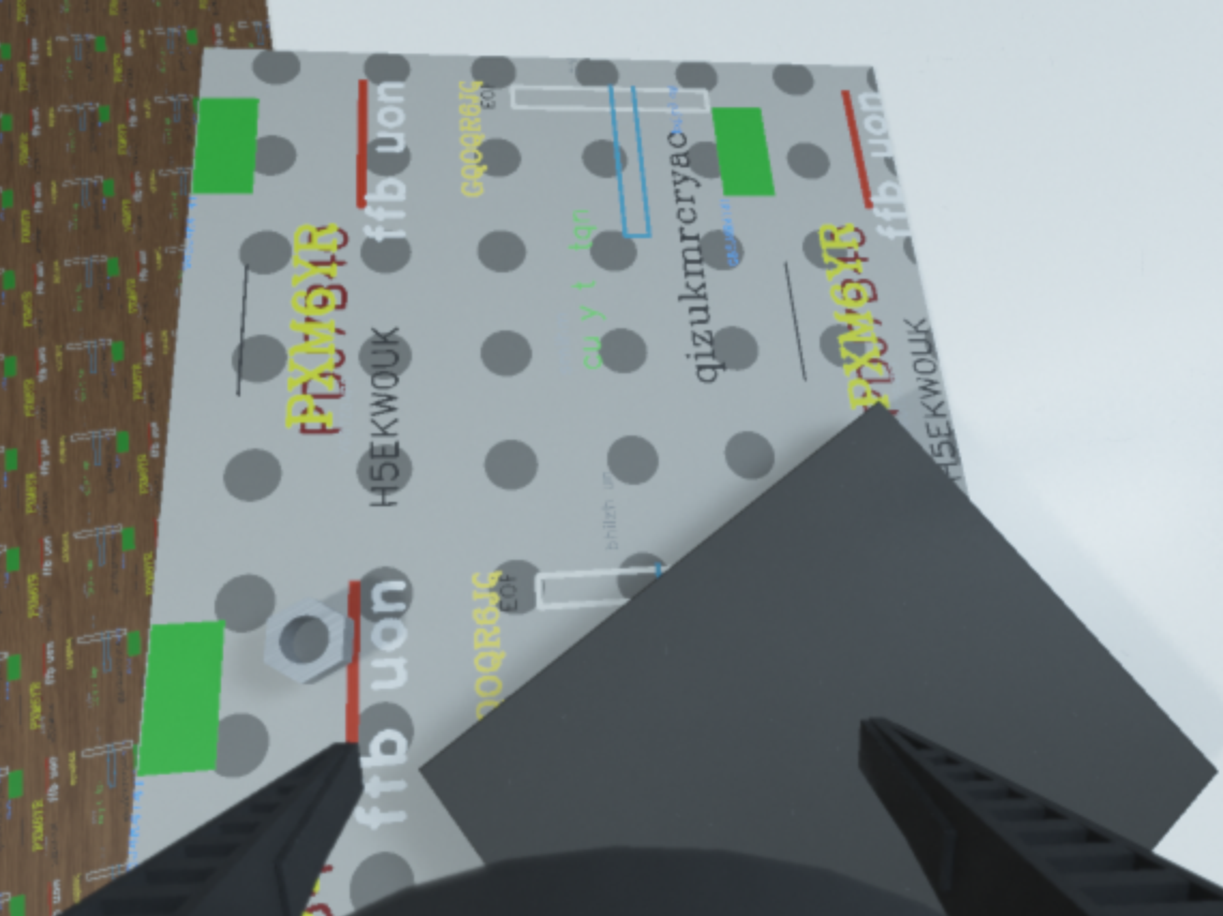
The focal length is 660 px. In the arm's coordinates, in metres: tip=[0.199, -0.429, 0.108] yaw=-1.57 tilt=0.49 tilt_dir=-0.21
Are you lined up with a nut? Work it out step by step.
Nut: at (288, 629)
Where the gripper would land: (574, 724)
Offset right in the picture ≈ -0.098 m
Offset up in the picture ≈ 0.036 m
Picture right, in the arm's axes = (cos(yaw), sin(yaw)) = (cos(-1.57), sin(-1.57)) = (0.001, -1.000)
Picture up, in the arm's axes = (-sin(yaw), cos(yaw)) = (1.000, 0.001)
Move = offset right * picture right + offset up * picture up = -0.098 * (0.001, -1.000) + 0.036 * (1.000, 0.001) = (0.036, 0.098) m
Target = tip + move = (0.199, -0.429) + (0.036, 0.098) = (0.235, -0.331) m
Distance to move = sqrt(0.036^2 + 0.098^2) = 0.104 m
Lined up (within 0.02 m)? 0.104 >= 0.02, so no
